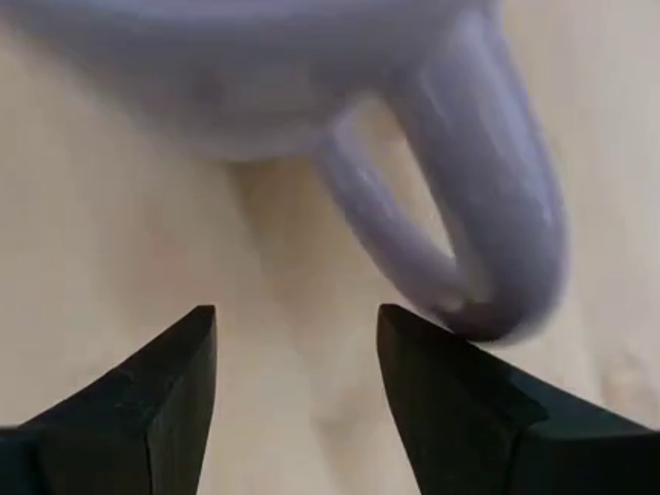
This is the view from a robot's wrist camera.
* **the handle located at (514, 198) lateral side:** right
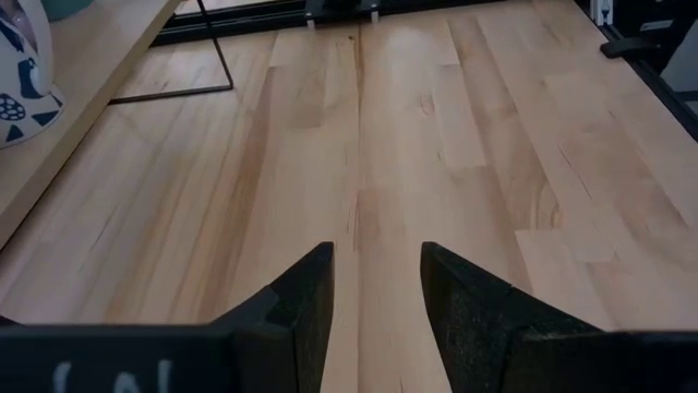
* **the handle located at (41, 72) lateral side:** left
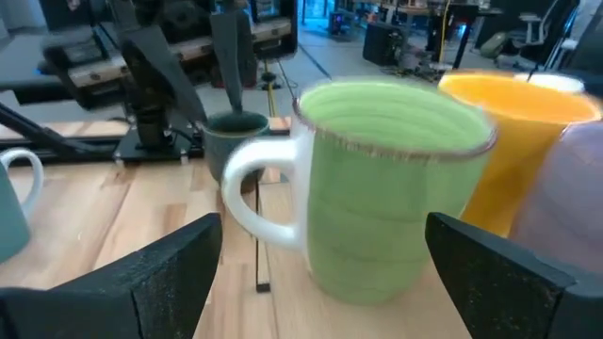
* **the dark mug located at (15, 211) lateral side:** left
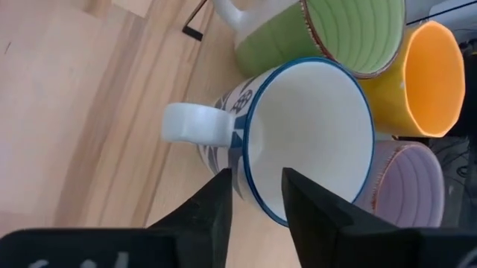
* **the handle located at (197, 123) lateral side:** left
